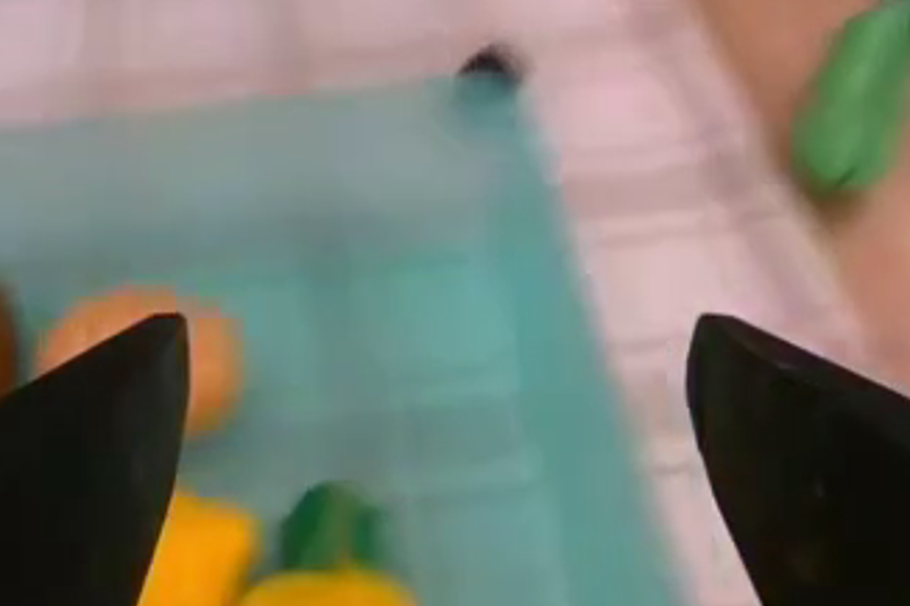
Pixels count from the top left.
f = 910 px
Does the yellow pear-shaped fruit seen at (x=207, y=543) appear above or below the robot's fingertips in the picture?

below

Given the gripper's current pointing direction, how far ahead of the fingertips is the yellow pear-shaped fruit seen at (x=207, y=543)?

around 70 mm

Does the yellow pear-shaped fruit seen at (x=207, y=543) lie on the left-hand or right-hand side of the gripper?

left

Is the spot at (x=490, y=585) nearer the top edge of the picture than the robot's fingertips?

no

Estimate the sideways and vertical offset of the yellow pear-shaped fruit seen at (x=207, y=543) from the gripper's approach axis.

left 46 mm; down 87 mm

